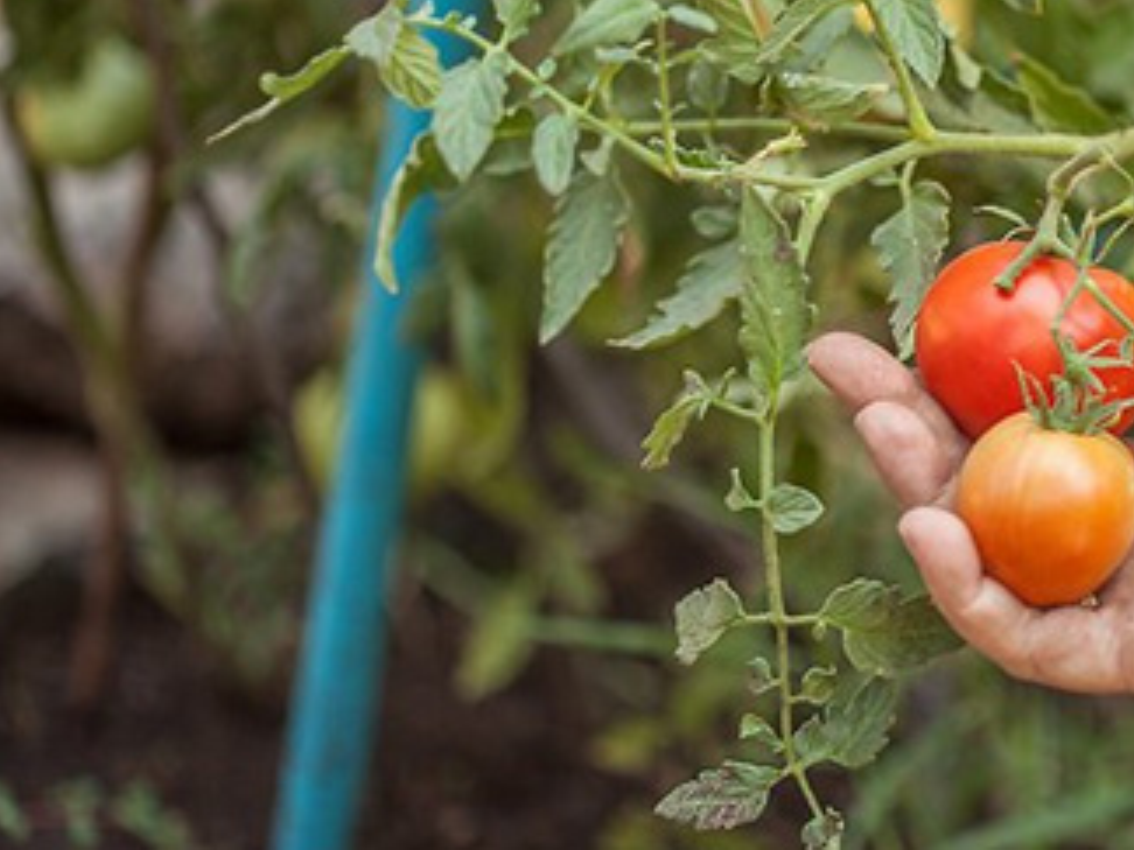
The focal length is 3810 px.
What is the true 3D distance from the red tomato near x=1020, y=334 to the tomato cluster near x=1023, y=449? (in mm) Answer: roughly 38 mm
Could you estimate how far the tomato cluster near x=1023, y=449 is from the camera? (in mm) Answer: I'd estimate 1056 mm.
